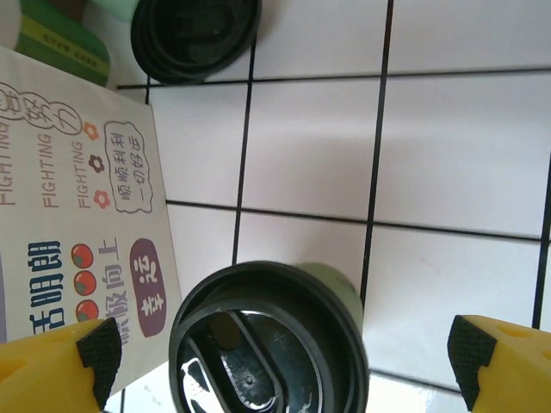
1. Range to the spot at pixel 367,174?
about 232 mm
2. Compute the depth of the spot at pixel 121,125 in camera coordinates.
about 259 mm
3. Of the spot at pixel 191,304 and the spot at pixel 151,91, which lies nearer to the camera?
the spot at pixel 191,304
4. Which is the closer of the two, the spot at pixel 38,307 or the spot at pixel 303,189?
the spot at pixel 38,307
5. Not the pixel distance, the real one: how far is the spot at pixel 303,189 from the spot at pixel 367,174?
about 46 mm
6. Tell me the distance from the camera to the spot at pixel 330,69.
about 242 mm
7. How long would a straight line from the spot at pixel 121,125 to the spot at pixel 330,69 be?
about 162 mm
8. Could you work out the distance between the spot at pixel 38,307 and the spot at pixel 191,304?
about 91 mm
